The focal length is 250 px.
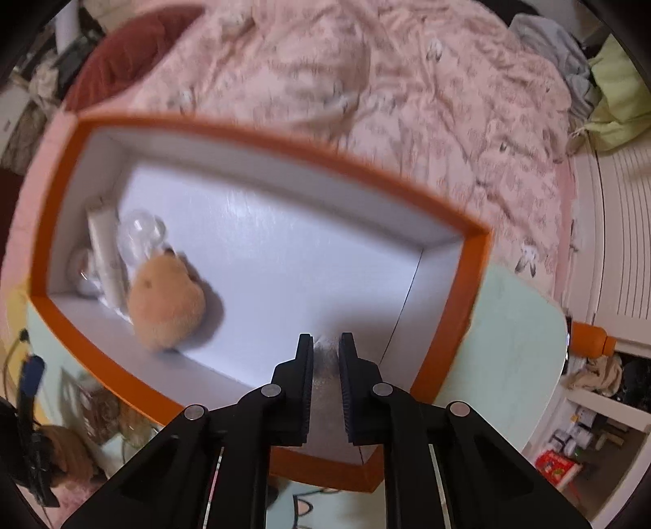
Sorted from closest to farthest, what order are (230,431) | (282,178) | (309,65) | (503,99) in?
(230,431) < (282,178) < (309,65) < (503,99)

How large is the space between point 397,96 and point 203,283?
0.46 m

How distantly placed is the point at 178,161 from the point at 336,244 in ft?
0.42

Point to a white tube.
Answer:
(107,256)

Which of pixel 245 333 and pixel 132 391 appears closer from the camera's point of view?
pixel 132 391

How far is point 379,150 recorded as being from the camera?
330 millimetres

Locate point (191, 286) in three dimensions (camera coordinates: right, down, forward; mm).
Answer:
(-74, 5, 123)

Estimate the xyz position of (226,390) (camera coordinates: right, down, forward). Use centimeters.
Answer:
(-5.8, 6.7, 12.8)

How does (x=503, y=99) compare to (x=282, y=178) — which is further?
(x=503, y=99)

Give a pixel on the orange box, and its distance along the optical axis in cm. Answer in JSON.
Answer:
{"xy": [261, 134], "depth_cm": 8.5}

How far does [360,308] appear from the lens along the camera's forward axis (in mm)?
146

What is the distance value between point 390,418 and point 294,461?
61mm

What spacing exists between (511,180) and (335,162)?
442mm

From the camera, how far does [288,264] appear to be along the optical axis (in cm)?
14.5

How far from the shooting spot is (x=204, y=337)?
0.14m

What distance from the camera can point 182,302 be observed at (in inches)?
4.58

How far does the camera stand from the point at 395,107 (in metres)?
0.36

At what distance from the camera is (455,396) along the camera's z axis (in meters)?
0.15

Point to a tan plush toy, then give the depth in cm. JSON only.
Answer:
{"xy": [167, 305], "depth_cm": 11.3}

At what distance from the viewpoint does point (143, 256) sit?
0.14 m
